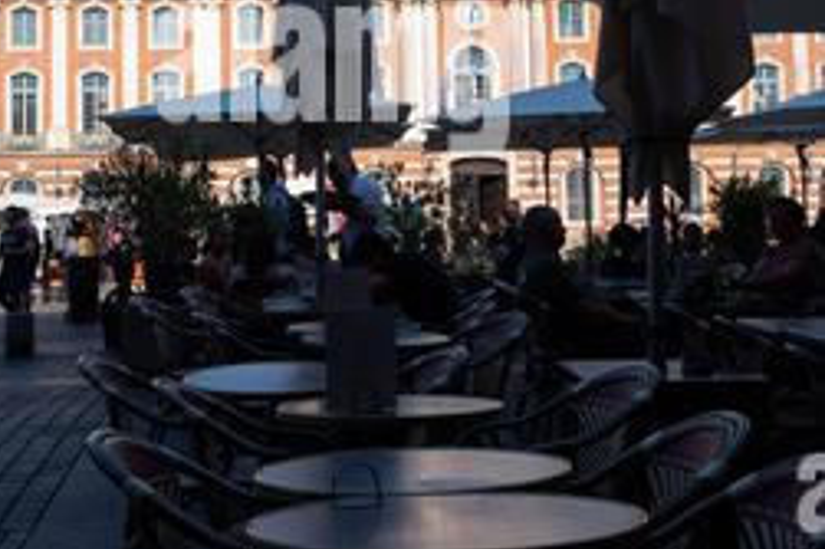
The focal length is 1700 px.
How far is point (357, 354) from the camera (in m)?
4.168
